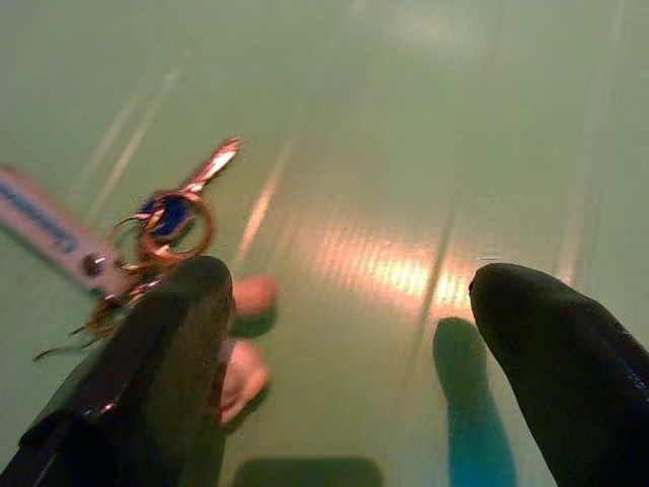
Q1. Is the spot at (328, 467) further back in the scene than the spot at (326, 78)?
A1. No.

Q2. How far is the spot at (291, 136) from where the picture was taken? Roughly is fine.
A2. 0.16 meters.

Q3. depth check: the spot at (320, 107) vs the spot at (393, 409), which is farther
A3. The spot at (320, 107).

Q4. Estimate the real-world distance between the spot at (326, 78) and the spot at (616, 441). Roughly is fine.
A4. 0.15 meters.

Q5. Check the photo: how much farther is the spot at (421, 102) than the spot at (616, 441)? Roughly is fine.
A5. 0.11 meters.

Q6. distance from the spot at (291, 136) to the spot at (393, 409)? Roughly is fine.
A6. 0.10 meters.

